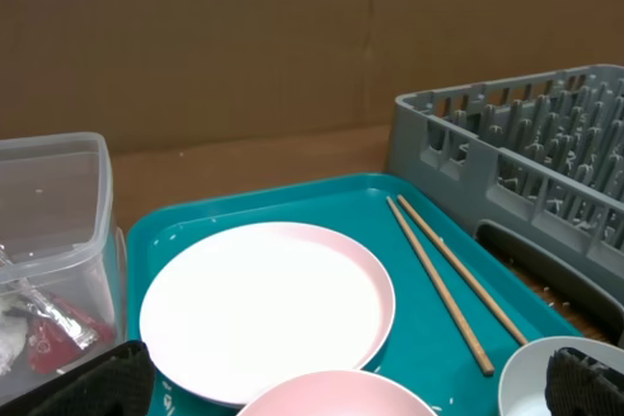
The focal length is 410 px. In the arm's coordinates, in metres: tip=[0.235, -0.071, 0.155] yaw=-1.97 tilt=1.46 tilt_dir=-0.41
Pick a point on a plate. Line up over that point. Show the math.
Plate: at (270, 303)
Spot straight below the gripper: below the picture
Error right in the picture ≈ -0.054 m
Error up in the picture ≈ 0.177 m
Picture right, in the arm's axes = (cos(yaw), sin(yaw)) = (cos(-1.97), sin(-1.97)) = (-0.389, -0.921)
Picture up, in the arm's axes = (-sin(yaw), cos(yaw)) = (0.921, -0.389)
Move = error right × picture right + error up × picture up = -0.054 × (-0.389, -0.921) + 0.177 × (0.921, -0.389) = (0.184, -0.019) m
Target = tip + move = (0.235, -0.071) + (0.184, -0.019) = (0.419, -0.090) m
Distance to move = √(0.184² + (-0.019)²) = 0.185 m
Lined up before moving (within 0.02 m)? 0.185 ≥ 0.02, so no
